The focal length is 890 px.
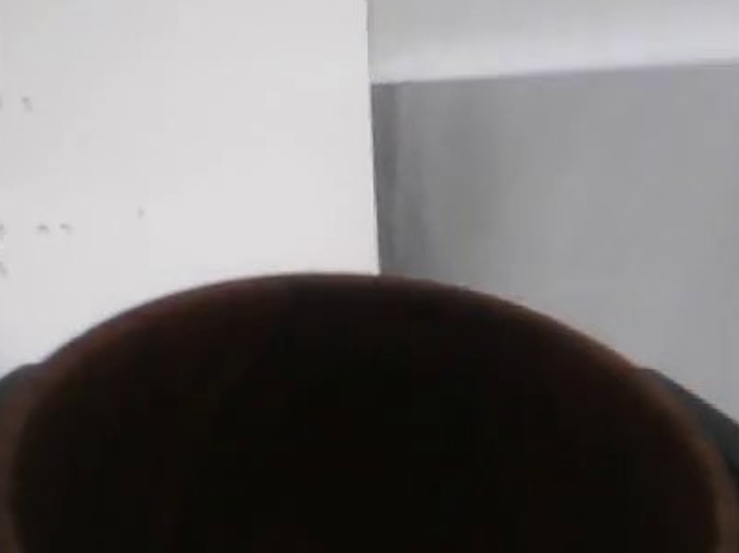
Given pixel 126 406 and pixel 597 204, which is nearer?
pixel 126 406

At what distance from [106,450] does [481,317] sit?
0.164ft

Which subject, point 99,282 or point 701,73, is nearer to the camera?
point 99,282

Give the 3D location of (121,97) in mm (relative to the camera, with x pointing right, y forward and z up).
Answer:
(-87, 308, 63)

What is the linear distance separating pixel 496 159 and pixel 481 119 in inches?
0.87

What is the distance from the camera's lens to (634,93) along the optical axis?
0.411m

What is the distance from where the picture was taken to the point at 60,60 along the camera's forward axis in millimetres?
287

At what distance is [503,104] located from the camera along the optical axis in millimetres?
452

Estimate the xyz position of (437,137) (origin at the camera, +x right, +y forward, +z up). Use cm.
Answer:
(3.7, 47.9, 7.5)

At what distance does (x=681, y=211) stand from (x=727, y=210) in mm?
19

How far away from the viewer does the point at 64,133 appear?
0.291 meters

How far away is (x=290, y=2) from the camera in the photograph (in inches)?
14.70

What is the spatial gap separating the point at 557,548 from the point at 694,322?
1.040ft

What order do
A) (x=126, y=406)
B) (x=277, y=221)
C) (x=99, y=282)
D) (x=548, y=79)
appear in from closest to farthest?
1. (x=126, y=406)
2. (x=99, y=282)
3. (x=277, y=221)
4. (x=548, y=79)

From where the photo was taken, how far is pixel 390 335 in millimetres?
122

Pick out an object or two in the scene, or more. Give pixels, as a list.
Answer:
- cup (352,499)

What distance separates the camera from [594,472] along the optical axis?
111mm

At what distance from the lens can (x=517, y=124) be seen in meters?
0.449
